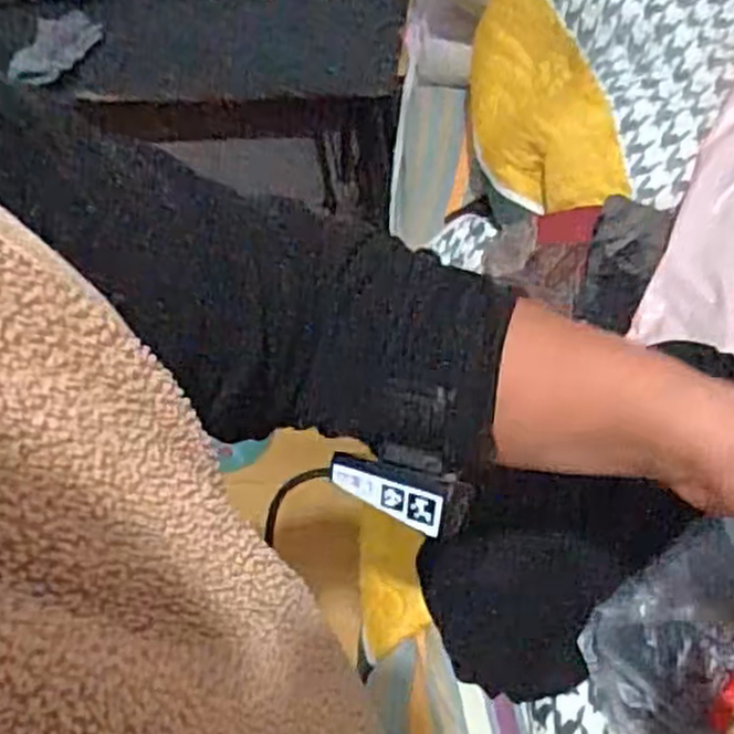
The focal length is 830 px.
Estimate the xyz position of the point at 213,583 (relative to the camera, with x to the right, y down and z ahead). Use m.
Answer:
(-0.042, 0.063, 0.241)

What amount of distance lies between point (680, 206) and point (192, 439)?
644 millimetres

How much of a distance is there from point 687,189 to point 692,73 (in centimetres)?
11.9

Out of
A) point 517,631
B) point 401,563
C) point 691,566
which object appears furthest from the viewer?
point 401,563

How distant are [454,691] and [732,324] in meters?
0.381

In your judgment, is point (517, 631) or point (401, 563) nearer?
point (517, 631)

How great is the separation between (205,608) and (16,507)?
0.066 m

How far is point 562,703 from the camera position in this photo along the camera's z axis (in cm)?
58.5

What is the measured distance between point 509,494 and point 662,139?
15.82 inches

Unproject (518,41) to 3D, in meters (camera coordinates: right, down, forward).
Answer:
(0.173, -0.344, 0.936)

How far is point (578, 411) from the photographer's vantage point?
1.185ft

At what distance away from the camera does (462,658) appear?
626mm

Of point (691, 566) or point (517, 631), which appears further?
point (517, 631)

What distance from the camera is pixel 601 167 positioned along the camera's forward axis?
80.4 cm

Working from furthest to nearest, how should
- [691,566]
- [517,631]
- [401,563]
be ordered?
[401,563], [517,631], [691,566]

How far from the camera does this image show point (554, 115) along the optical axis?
83.5 centimetres

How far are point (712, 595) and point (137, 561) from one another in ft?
1.440

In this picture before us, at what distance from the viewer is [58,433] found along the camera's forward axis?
0.209 meters

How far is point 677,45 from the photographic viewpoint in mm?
811

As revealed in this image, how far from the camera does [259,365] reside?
16.81 inches

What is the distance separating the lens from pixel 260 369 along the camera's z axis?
42.7 cm

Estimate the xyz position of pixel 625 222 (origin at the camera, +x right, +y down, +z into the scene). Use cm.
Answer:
(24.1, -12.8, 76.0)
